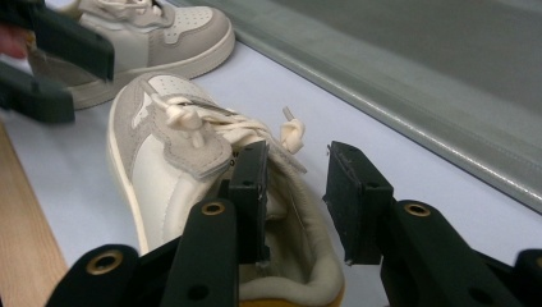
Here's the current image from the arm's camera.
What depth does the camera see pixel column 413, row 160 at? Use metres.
0.175 metres
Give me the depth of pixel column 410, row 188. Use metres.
0.163 metres
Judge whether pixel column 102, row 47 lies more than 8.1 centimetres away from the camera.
yes
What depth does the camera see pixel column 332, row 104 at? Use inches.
8.3 inches
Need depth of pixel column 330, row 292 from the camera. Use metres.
0.085 metres
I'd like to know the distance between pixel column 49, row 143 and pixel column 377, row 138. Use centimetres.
23.9 centimetres
